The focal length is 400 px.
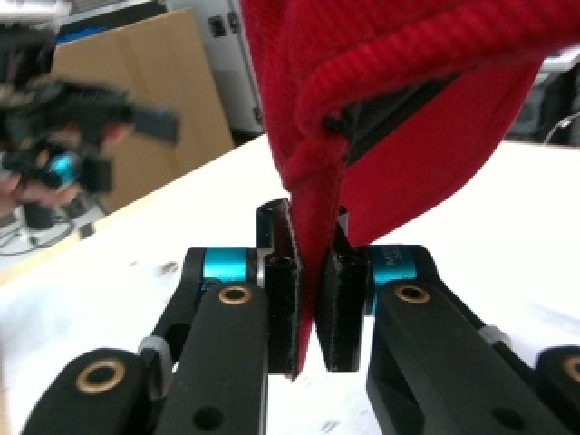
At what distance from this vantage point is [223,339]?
5.9 centimetres

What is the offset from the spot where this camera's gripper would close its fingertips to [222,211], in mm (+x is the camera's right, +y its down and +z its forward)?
(-84, -14, 372)

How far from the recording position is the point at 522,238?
0.323 metres

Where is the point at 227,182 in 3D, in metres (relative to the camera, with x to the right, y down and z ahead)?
(-0.090, -0.050, 0.558)

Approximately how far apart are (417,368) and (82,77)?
6.341ft

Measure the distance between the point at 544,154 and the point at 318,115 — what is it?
44.7 cm

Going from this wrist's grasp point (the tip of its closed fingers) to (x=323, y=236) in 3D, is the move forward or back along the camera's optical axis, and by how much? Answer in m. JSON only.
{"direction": "back", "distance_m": 0.026}

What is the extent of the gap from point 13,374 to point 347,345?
35.2 centimetres

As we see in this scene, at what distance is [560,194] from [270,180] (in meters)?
0.310

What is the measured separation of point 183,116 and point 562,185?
6.083 ft

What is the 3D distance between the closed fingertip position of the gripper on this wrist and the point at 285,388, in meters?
0.172

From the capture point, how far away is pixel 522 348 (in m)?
0.242

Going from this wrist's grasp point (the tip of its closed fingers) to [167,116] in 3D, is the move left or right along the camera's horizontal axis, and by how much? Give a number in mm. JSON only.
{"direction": "left", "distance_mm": 89}

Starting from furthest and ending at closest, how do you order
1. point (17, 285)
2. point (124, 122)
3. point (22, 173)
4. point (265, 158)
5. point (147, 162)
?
point (147, 162)
point (265, 158)
point (17, 285)
point (124, 122)
point (22, 173)

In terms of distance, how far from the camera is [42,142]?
9.75 inches

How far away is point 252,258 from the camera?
89mm

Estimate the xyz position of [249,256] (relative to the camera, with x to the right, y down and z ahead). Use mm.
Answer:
(-9, 9, 90)

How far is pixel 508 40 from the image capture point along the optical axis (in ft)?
0.163

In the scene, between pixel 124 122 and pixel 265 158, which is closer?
pixel 124 122

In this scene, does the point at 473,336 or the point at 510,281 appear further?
the point at 510,281

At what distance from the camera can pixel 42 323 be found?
36.9cm

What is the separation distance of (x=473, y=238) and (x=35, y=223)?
355 mm

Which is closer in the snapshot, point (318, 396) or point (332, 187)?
point (332, 187)

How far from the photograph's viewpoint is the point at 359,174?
0.155 metres

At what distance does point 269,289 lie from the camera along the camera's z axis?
8.4cm

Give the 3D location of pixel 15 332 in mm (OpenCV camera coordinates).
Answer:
(-272, 114, 366)

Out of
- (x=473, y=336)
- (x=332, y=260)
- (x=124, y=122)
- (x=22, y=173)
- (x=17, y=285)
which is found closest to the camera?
(x=473, y=336)
